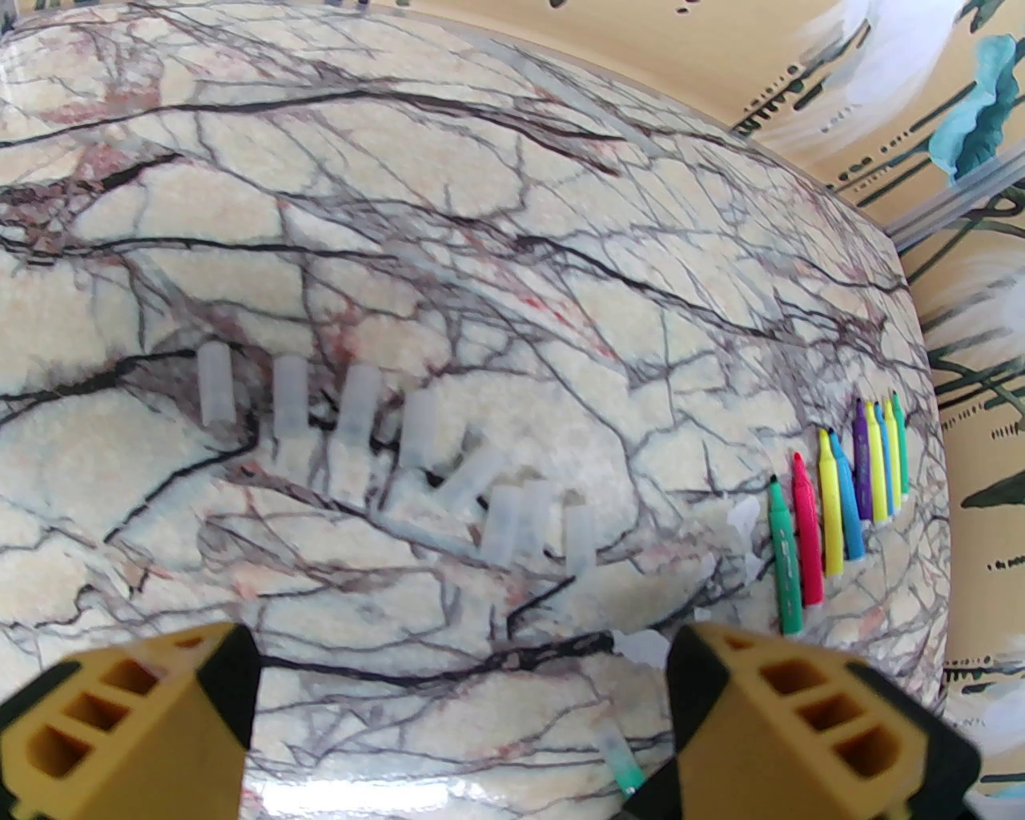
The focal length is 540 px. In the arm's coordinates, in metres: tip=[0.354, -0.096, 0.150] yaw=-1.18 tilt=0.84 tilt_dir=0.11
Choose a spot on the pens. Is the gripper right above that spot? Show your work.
Pens: pixel (847, 496)
Going straight down, the gripper lands at: (343, 596)
Offset right in the picture ≈ 0.386 m
Offset up in the picture ≈ 0.040 m
Picture right, in the arm's axes = (cos(yaw), sin(yaw)) = (cos(-1.18), sin(-1.18)) = (0.381, -0.925)
Picture up, in the arm's axes = (-sin(yaw), cos(yaw)) = (0.925, 0.381)
Move = offset right × picture right + offset up × picture up = 0.386 × (0.381, -0.925) + 0.040 × (0.925, 0.381) = (0.184, -0.342) m
Goal = tip + move = (0.354, -0.096) + (0.184, -0.342) = (0.538, -0.438) m
Distance to move = √(0.184² + (-0.342)²) = 0.388 m
Lined up (within 0.02 m)? 0.388 ≥ 0.02, so no
